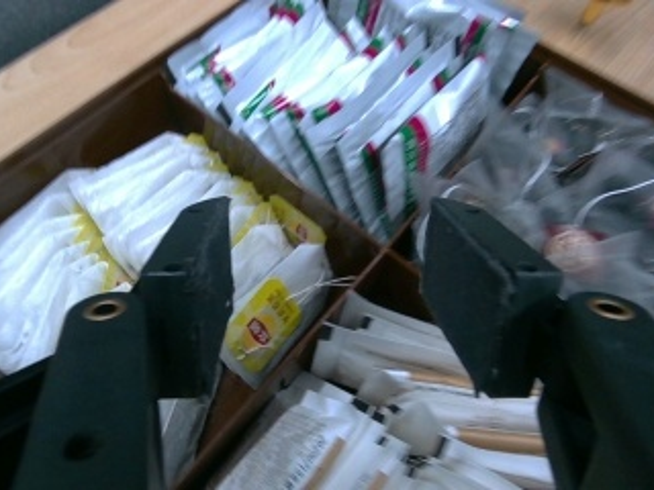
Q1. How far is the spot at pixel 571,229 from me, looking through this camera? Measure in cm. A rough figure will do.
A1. Around 17 centimeters

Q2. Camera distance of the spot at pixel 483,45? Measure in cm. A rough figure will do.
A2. Around 20 centimeters

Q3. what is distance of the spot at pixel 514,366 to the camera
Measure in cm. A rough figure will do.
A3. Around 8 centimeters

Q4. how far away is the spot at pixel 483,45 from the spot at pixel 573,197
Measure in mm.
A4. Around 76 millimeters

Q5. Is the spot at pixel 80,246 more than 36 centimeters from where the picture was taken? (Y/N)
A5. N

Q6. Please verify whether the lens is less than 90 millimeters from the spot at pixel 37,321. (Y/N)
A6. N

